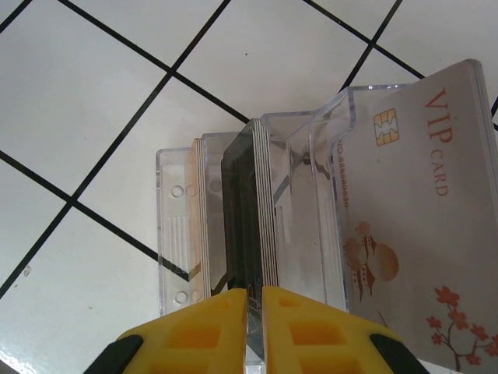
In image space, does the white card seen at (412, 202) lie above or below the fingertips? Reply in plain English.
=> The white card seen at (412, 202) appears above the fingertips in the image.
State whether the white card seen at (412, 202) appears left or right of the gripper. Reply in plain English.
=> Pretty sure it's right.
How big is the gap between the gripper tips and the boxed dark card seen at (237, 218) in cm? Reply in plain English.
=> It measures 4.0cm.
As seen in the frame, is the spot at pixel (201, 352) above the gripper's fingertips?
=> No.
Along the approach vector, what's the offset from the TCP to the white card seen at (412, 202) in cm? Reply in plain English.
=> 1.6cm ahead.
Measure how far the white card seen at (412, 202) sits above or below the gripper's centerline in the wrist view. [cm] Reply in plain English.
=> That's 2.6cm up, gripper frame.
